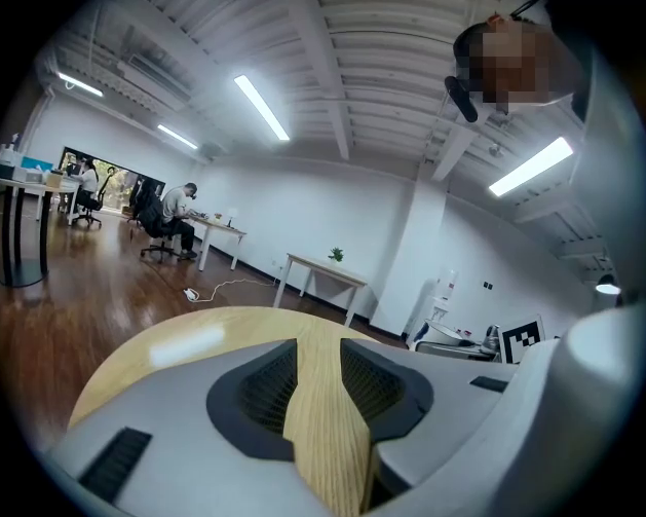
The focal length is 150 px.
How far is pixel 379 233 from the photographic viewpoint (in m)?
2.423

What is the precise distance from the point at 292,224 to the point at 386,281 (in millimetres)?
1919

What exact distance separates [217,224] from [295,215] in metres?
1.361

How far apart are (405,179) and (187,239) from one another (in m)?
3.756

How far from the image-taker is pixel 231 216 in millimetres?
2635

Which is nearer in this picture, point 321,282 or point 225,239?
point 321,282

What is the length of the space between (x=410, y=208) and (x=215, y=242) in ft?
13.837

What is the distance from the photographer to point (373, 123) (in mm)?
1783

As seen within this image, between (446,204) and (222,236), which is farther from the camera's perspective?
(222,236)

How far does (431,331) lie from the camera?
20.4 cm

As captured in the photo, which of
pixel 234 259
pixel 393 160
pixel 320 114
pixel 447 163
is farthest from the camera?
pixel 234 259

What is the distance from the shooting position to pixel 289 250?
2850 mm

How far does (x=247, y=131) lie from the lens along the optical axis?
2.727 meters

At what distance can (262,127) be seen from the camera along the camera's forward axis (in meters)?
2.368

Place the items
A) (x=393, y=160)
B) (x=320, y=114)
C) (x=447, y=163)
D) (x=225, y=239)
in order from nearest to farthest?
(x=447, y=163) < (x=320, y=114) < (x=393, y=160) < (x=225, y=239)

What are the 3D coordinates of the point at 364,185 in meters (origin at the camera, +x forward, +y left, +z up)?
(2.489, -0.710, 1.258)

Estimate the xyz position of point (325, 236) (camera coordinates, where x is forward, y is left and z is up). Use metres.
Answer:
(2.668, -0.036, 0.375)

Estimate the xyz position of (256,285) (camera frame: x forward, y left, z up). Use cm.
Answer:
(241.2, 109.5, -44.1)

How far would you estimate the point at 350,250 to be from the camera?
100.35 inches

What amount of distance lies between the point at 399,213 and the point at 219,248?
12.859ft

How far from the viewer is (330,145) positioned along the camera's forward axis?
2.597m

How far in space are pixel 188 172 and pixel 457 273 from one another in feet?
23.541

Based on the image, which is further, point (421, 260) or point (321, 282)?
point (321, 282)
